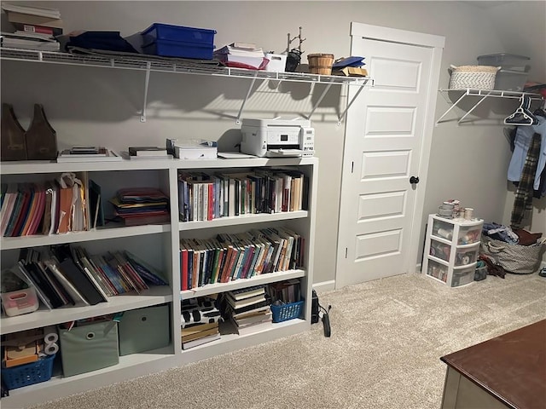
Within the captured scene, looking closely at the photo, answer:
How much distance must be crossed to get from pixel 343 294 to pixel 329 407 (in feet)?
4.13

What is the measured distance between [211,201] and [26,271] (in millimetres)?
950

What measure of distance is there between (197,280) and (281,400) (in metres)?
0.77

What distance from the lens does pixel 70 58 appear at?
1828 millimetres

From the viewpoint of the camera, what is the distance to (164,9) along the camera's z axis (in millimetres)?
2172

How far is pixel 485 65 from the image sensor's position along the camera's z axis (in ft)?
11.1

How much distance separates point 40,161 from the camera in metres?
1.79

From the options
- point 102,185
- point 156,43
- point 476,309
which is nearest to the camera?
point 156,43

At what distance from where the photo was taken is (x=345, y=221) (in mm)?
3148

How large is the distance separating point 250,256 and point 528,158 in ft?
9.61

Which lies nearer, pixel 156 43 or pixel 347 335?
pixel 156 43

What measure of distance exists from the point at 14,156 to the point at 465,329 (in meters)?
2.84

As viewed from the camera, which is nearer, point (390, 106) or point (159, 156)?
point (159, 156)

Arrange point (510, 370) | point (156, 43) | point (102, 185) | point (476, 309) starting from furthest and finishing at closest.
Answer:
point (476, 309)
point (102, 185)
point (156, 43)
point (510, 370)

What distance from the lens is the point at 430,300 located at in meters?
3.09

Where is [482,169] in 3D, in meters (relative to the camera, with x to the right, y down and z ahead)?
(2.02, -0.33, 3.81)

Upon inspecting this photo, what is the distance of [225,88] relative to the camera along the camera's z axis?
2.42m

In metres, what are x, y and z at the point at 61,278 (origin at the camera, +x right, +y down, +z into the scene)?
(-1.03, 0.36, 1.92)

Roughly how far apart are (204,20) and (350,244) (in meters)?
1.97

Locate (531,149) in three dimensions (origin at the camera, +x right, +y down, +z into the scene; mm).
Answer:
(2396, -511, 3658)

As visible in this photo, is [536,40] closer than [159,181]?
No

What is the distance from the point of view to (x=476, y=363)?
1221 mm

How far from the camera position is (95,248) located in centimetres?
226
